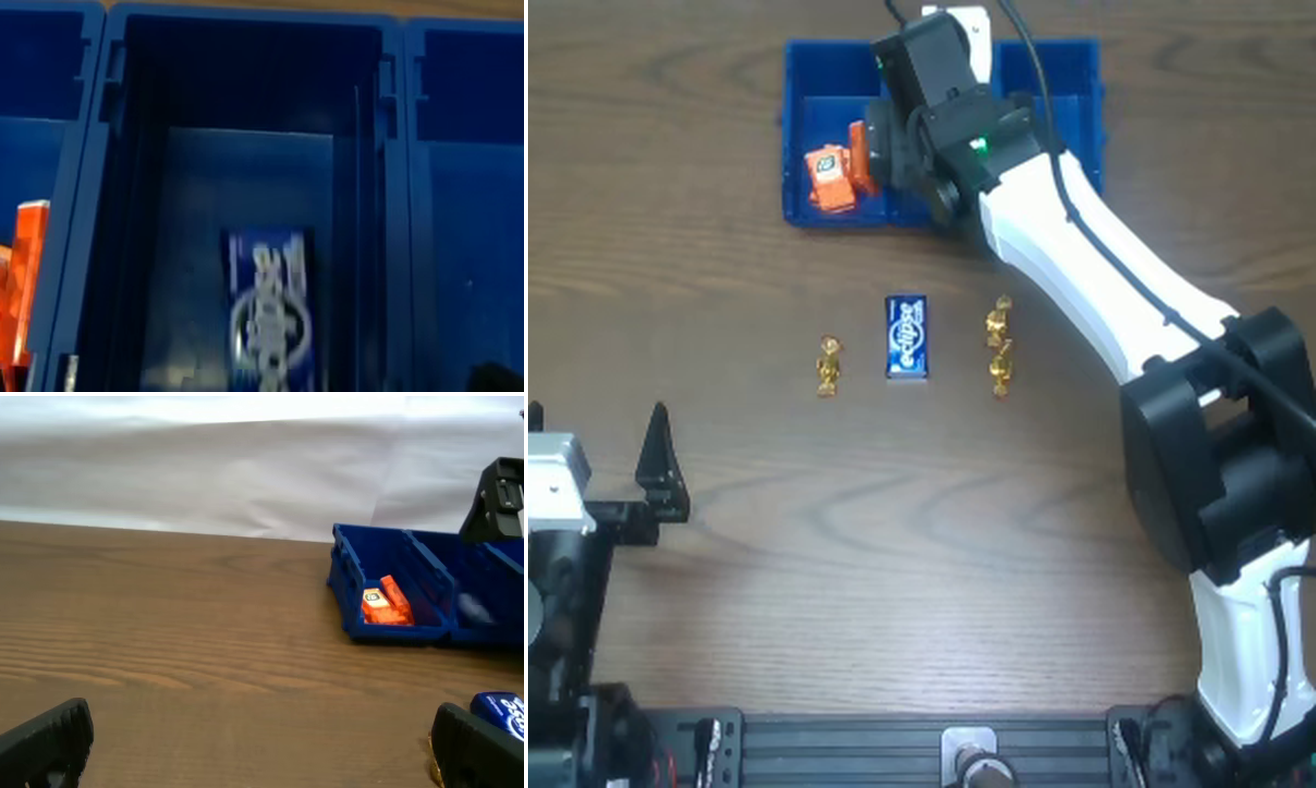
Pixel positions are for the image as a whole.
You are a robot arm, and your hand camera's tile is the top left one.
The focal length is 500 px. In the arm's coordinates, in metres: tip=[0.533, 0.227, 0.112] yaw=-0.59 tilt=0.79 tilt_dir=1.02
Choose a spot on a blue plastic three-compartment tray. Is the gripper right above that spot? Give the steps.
Blue plastic three-compartment tray: pixel (402, 206)
Where the gripper would land: (247, 361)
Offset right in the image ~ 0.046 m
Offset up in the image ~ 0.046 m
Image right, in the arm's axes = (cos(yaw), sin(yaw)) = (cos(-0.59), sin(-0.59)) = (0.831, -0.556)
Image up, in the arm's axes = (-sin(yaw), cos(yaw)) = (0.556, 0.831)
Move = offset right * image right + offset up * image up = 0.046 * (0.831, -0.556) + 0.046 * (0.556, 0.831) = (0.064, 0.013) m
New position = tip + move = (0.533, 0.227) + (0.064, 0.013) = (0.597, 0.240) m
Distance to move = sqrt(0.064**2 + 0.013**2) = 0.065 m
Lined up (within 0.02 m)? 0.065 >= 0.02, so no
